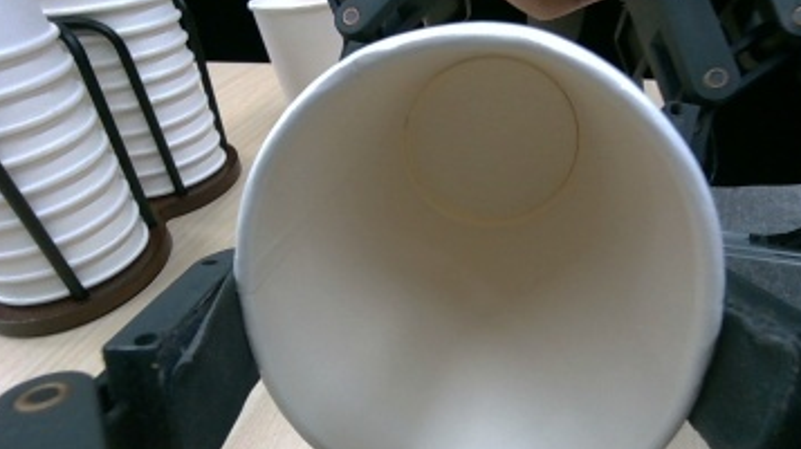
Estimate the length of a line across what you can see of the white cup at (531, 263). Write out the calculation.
Physical size ≈ 6.8 cm
Opposite edges: (236, 263), (721, 263)
Size in the image = 721 - 236 = 485 px
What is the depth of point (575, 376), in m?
0.089
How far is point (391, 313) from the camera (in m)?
0.107
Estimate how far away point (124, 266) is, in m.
0.268
